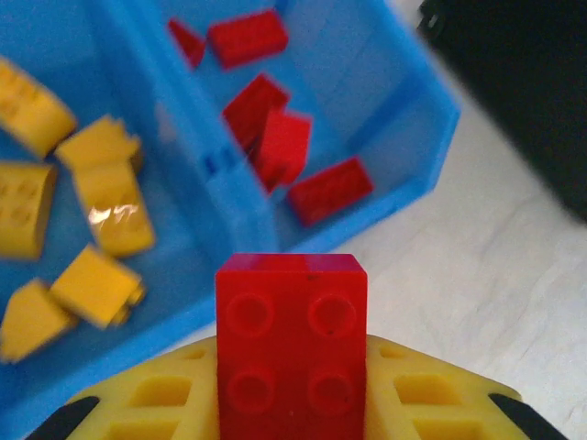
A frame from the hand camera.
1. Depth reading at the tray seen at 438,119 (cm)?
22.9 centimeters
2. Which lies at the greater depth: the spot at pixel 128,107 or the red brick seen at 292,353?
the spot at pixel 128,107
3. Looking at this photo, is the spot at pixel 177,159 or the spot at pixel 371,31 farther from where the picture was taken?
the spot at pixel 371,31
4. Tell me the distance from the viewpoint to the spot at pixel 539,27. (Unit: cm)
29.7 centimeters
